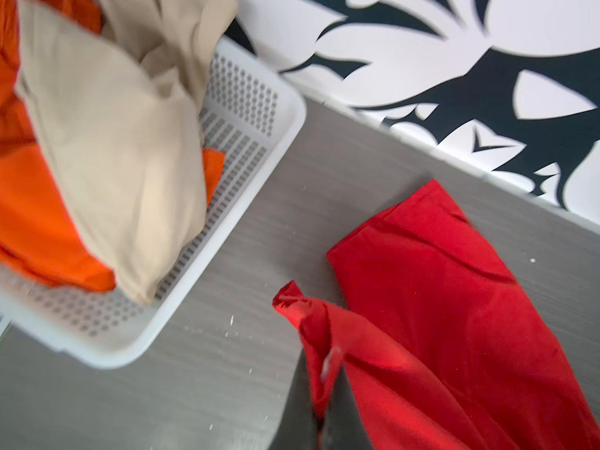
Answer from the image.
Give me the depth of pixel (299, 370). 0.080 metres
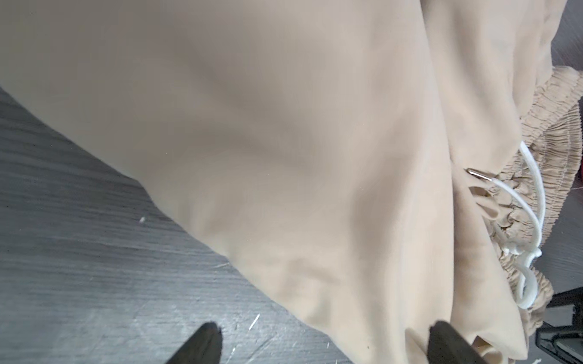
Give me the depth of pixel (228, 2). 0.124 metres
